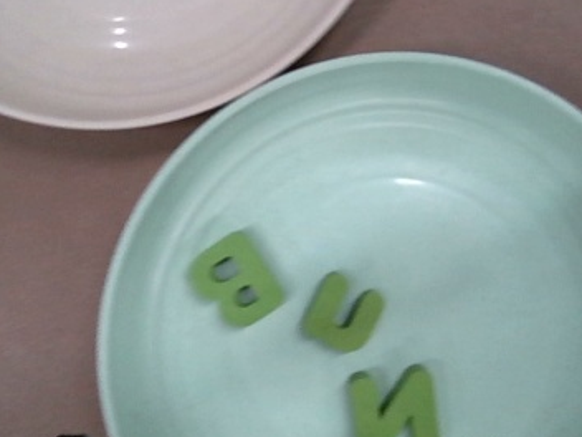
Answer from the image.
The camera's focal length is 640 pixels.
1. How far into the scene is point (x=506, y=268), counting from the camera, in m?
0.226 m
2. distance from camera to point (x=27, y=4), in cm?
23.2 cm
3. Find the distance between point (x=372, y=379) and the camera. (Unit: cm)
22.4 cm
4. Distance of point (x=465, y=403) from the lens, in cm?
22.7 cm
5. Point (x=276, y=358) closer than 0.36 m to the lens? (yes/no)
yes
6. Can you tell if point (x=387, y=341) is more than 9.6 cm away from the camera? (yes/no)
yes
